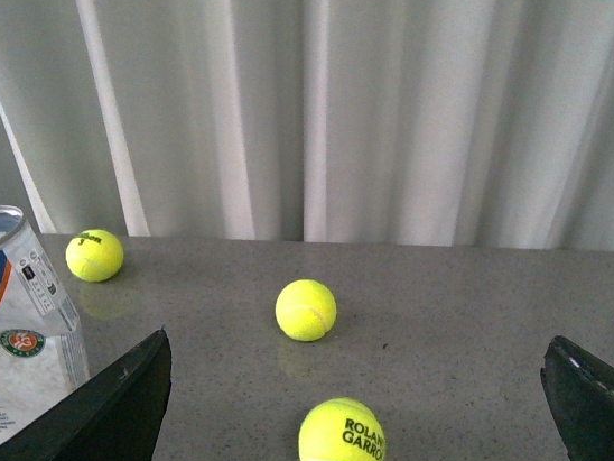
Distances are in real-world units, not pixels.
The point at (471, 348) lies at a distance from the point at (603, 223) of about 390 mm.
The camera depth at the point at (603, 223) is 708 mm.
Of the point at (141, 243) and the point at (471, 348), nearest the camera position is the point at (471, 348).
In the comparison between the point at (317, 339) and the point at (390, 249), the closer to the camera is the point at (317, 339).
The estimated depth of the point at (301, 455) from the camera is 332 mm.
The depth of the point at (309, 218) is 698 mm.
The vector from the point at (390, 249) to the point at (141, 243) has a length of 388 mm.
